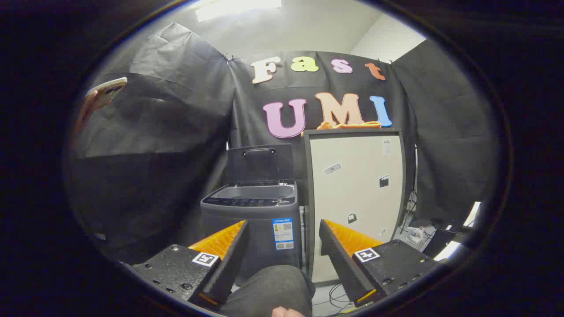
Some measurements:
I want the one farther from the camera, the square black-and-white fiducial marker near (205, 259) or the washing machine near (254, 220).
washing machine
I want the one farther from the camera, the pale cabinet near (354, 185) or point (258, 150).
point (258, 150)
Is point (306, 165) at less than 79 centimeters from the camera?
yes
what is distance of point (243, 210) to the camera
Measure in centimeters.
41.6
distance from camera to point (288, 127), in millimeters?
930
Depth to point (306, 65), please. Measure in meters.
0.899
